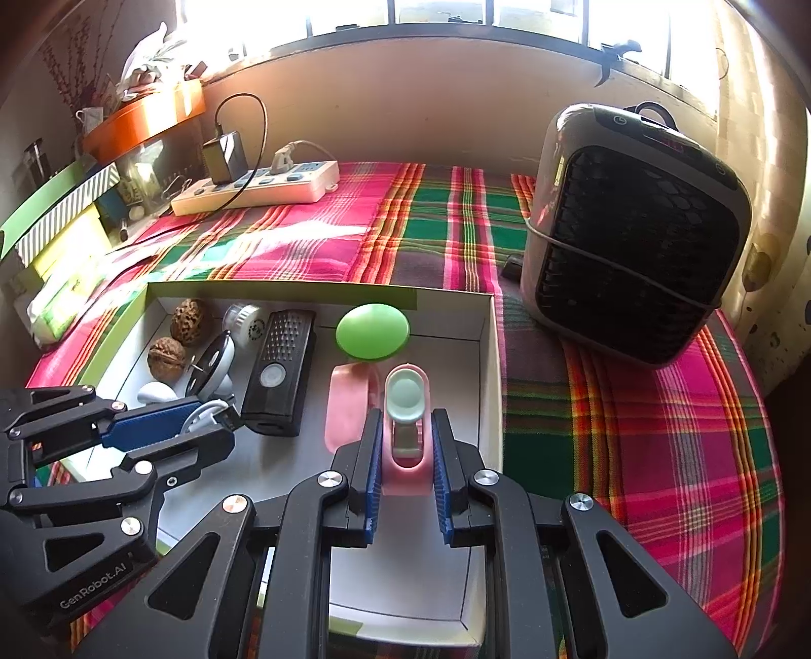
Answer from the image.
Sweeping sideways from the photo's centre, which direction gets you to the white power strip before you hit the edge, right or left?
left
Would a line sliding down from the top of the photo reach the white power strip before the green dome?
yes
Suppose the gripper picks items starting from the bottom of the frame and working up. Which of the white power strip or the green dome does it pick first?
the green dome
